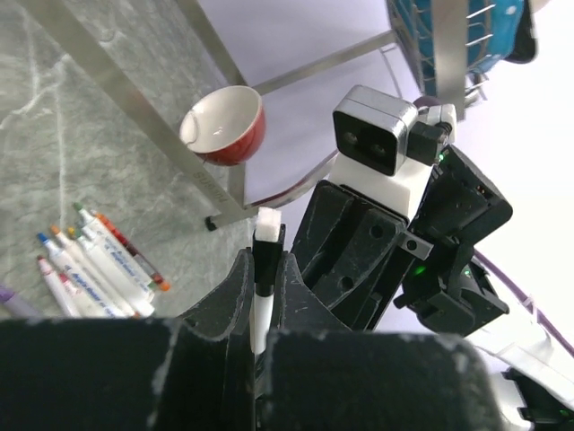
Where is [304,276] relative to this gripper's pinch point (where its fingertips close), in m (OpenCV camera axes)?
(0.017, 0.015, 0.051)

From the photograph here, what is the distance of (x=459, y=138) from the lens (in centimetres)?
63.1

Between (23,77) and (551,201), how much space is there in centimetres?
76.2

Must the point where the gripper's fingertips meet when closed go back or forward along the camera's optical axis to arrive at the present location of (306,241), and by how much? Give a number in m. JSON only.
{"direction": "forward", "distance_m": 0.056}

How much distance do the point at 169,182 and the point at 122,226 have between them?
117 millimetres

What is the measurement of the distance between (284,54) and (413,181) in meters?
0.580

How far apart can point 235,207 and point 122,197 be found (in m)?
0.154

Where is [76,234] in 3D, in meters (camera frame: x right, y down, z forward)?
(-0.179, 0.015, 0.299)

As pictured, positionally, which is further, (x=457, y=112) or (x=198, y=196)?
(x=198, y=196)

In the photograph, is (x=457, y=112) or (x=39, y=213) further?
(x=457, y=112)

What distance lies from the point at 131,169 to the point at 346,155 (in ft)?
0.918

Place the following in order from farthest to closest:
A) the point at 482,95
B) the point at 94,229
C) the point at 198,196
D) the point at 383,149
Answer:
the point at 198,196 > the point at 482,95 > the point at 94,229 > the point at 383,149

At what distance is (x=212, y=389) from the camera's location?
46mm

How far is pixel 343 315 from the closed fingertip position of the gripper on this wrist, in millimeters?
87

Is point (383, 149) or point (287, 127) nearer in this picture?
point (383, 149)

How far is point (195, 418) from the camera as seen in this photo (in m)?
0.039

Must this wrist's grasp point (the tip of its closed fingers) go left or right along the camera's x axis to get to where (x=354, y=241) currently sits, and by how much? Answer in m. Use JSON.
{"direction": "right", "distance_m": 0.044}

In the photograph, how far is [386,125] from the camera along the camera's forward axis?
0.177 m

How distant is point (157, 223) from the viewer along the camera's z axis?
41.5 cm

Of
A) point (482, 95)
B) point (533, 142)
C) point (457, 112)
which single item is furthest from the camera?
point (533, 142)

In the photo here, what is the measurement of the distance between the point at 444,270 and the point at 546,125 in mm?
495

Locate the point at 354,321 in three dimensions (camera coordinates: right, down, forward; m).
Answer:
(0.042, 0.063, 0.214)

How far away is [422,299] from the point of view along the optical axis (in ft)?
0.930

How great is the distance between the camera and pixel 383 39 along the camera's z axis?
56.2 centimetres

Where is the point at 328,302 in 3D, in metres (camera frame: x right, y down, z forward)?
(0.023, 0.046, 0.191)

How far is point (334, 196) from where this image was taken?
0.204 meters

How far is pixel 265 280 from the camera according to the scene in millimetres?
108
